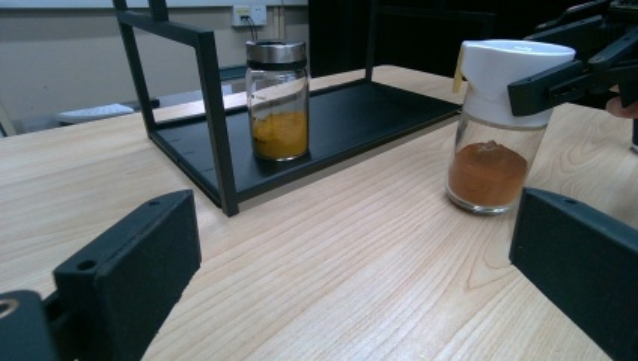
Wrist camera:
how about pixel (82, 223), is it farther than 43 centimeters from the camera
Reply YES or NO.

NO

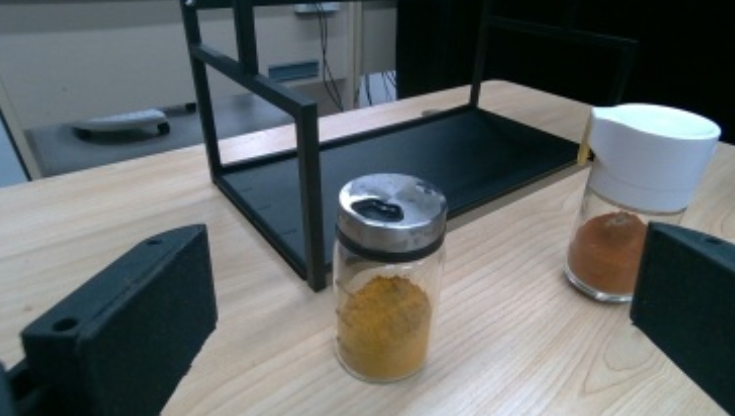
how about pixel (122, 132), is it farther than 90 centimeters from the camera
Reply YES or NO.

YES

